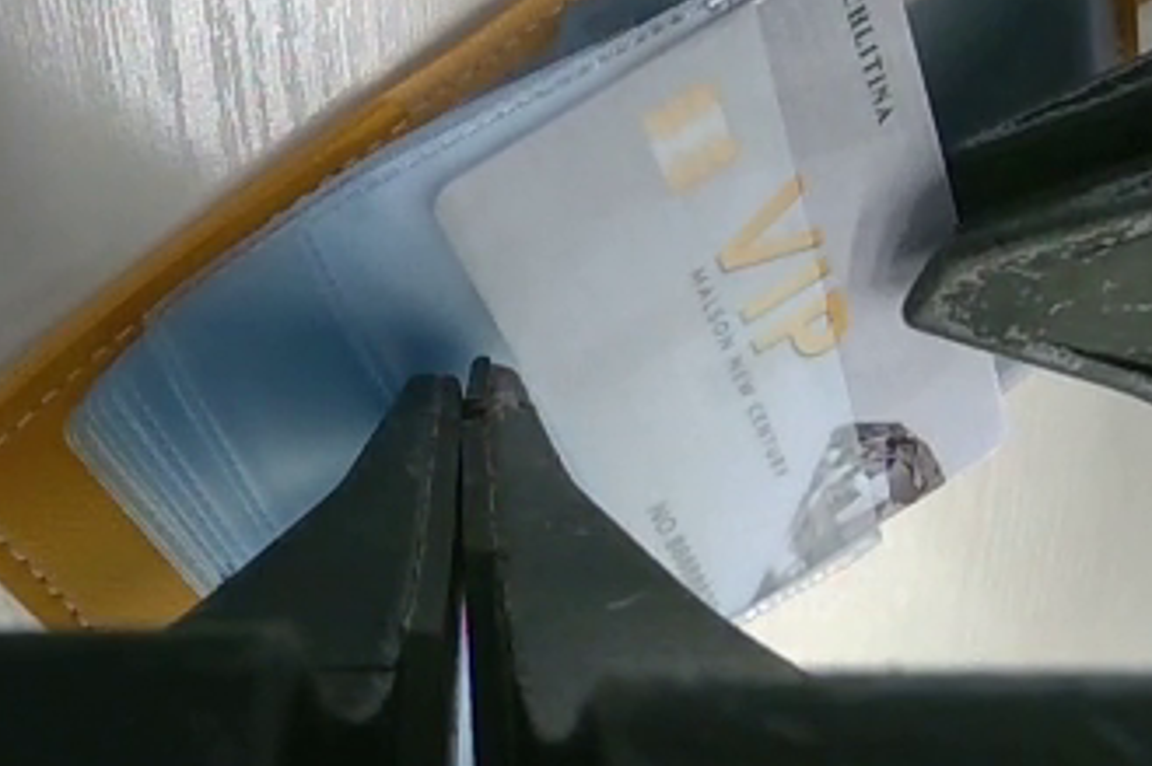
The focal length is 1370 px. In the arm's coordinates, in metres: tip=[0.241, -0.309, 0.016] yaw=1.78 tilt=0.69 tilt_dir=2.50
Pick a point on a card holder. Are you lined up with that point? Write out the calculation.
Card holder: at (8, 484)
Where the gripper would land if it went straight down: (432, 377)
Error right in the image ≈ -0.047 m
Error up in the image ≈ 0.005 m (measured in the arm's xy plane; from this camera angle, the point appears below the landing spot)
Image right, in the arm's axes = (cos(yaw), sin(yaw)) = (cos(1.78), sin(1.78)) = (-0.208, 0.978)
Image up, in the arm's axes = (-sin(yaw), cos(yaw)) = (-0.978, -0.208)
Move = error right × image right + error up × image up = -0.047 × (-0.208, 0.978) + 0.005 × (-0.978, -0.208) = (0.005, -0.047) m
New position = tip + move = (0.241, -0.309) + (0.005, -0.047) = (0.246, -0.356) m
Length of the move = √(0.005² + (-0.047)²) = 0.047 m
Lined up (within 0.02 m)? 0.047 ≥ 0.02, so no
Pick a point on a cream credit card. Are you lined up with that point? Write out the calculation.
Cream credit card: at (695, 257)
Where the gripper would land if it went straight down: (432, 377)
Error right in the image ≈ 0.026 m
Error up in the image ≈ 0.013 m
Image right, in the arm's axes = (cos(yaw), sin(yaw)) = (cos(1.78), sin(1.78)) = (-0.208, 0.978)
Image up, in the arm's axes = (-sin(yaw), cos(yaw)) = (-0.978, -0.208)
Move = error right × image right + error up × image up = 0.026 × (-0.208, 0.978) + 0.013 × (-0.978, -0.208) = (-0.018, 0.023) m
New position = tip + move = (0.241, -0.309) + (-0.018, 0.023) = (0.223, -0.286) m
Length of the move = √((-0.018)² + 0.023²) = 0.029 m
Lined up (within 0.02 m)? 0.029 ≥ 0.02, so no
